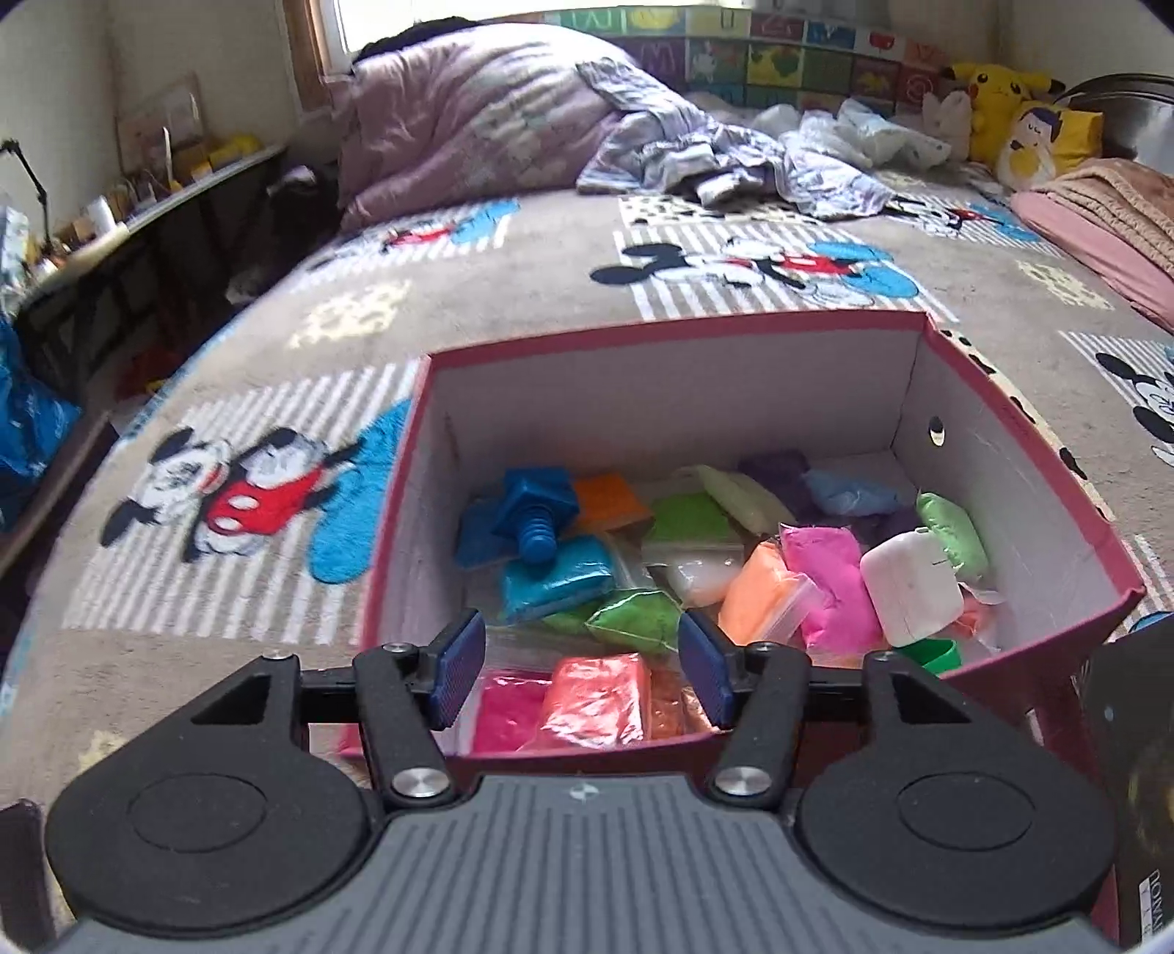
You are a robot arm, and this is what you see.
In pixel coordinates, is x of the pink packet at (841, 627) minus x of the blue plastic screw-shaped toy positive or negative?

Positive.

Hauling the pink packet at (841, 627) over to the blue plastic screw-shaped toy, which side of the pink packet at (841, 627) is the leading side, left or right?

Left.

